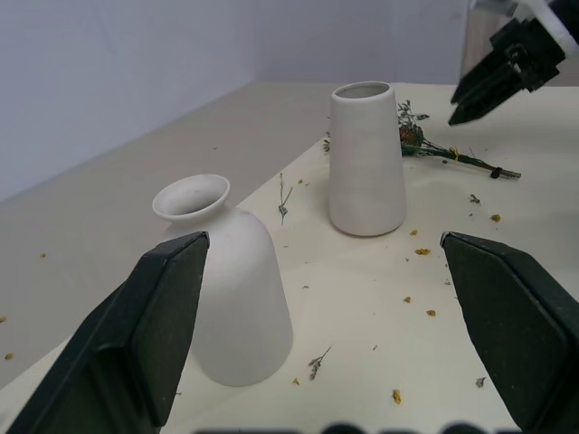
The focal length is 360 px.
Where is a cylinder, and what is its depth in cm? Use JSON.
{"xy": [366, 175], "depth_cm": 31.6}
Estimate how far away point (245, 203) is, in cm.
44.3
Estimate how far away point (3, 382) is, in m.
0.28
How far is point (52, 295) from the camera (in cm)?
35.7
